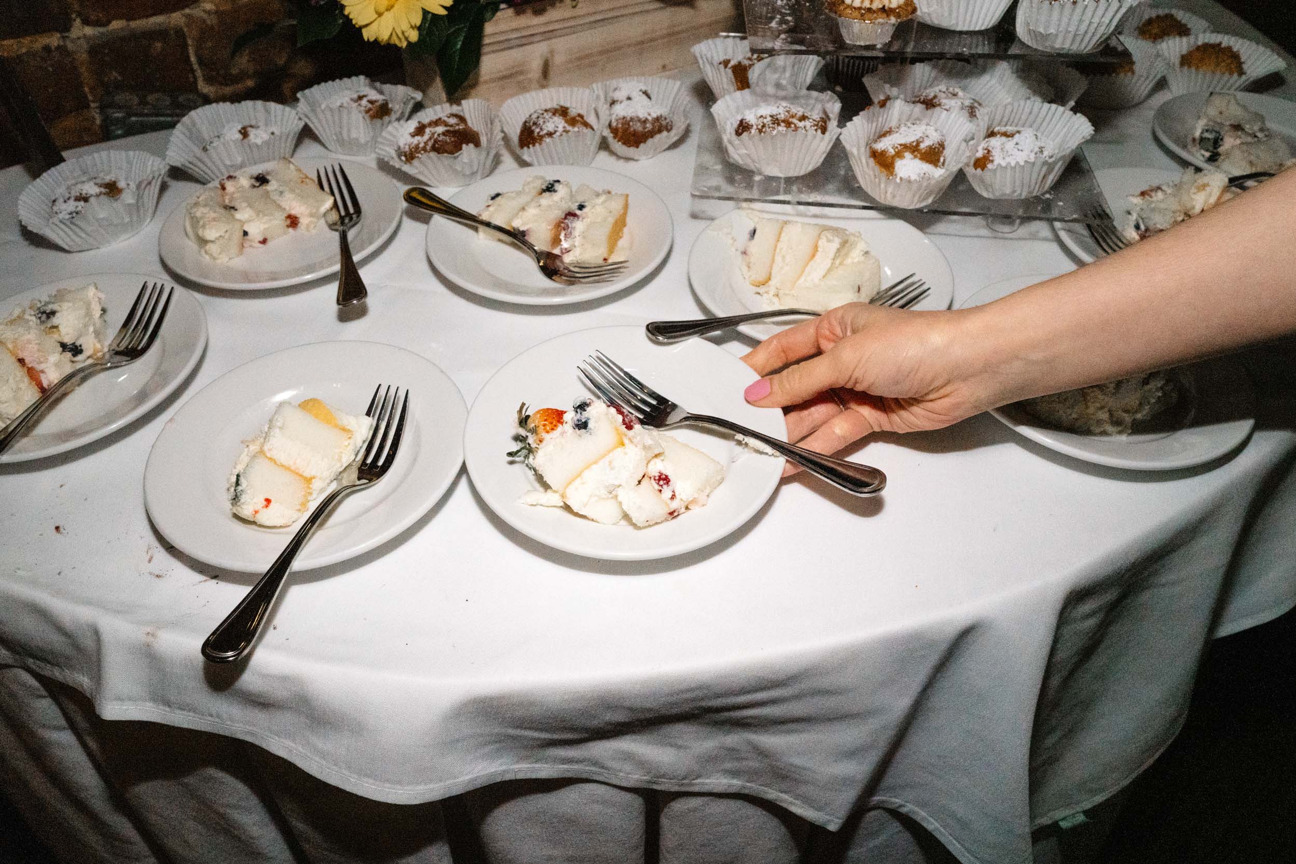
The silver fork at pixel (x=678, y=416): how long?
16.4 centimetres
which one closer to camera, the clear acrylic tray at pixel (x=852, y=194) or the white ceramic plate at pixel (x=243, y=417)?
the white ceramic plate
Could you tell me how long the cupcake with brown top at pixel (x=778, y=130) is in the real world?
8.0 centimetres
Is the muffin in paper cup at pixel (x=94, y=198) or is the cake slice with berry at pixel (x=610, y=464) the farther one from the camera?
the muffin in paper cup
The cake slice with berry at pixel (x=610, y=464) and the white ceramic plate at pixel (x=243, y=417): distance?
19.9 centimetres
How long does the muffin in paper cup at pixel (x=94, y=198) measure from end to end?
10.1 centimetres
